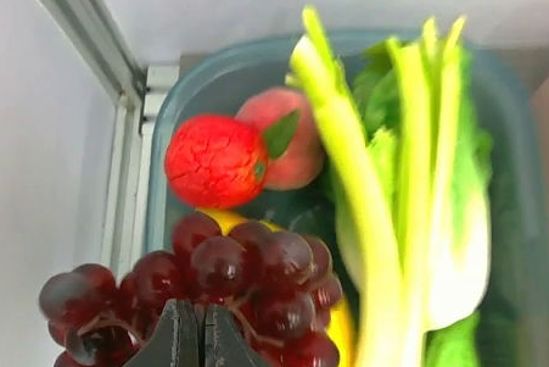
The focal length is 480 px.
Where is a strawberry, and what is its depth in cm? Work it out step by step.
Position in the image: (216, 161)
Edges: (164, 162), (267, 162)
Span in pixels = 267 − 164 = 103 px
Actual span ≈ 6.7 cm
Depth = focal length × actual span ÷ span in pixels = 480 × 6.7 ÷ 103 = 31.2 cm
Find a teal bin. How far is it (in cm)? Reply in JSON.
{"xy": [520, 120], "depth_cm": 30.6}
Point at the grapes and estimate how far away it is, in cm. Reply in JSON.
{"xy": [246, 279], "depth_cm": 15.8}
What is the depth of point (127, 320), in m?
0.165
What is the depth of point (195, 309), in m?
0.140
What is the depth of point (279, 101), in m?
0.324
